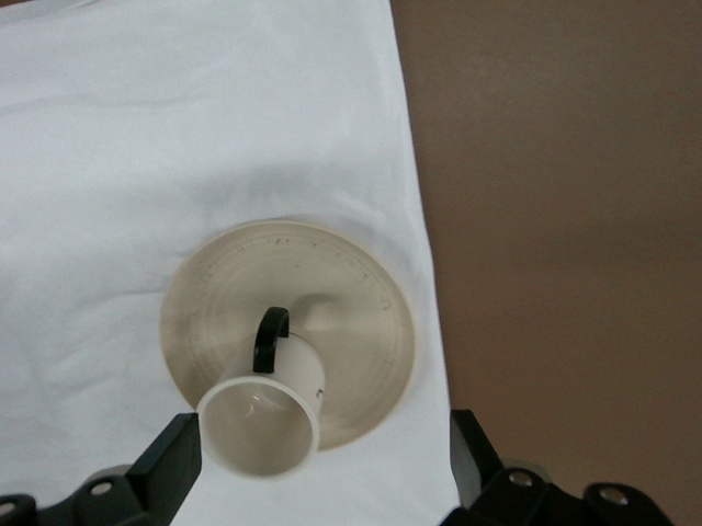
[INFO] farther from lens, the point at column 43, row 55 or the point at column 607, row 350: the point at column 607, row 350
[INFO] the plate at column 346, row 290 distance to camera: 38.2 centimetres
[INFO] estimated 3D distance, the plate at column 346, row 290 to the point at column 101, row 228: 22.8 centimetres
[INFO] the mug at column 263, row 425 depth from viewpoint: 41.3 centimetres
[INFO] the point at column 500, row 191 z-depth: 35.5 centimetres
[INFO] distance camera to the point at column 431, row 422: 42.1 centimetres
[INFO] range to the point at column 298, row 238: 36.8 centimetres
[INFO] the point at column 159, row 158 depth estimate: 35.9 centimetres
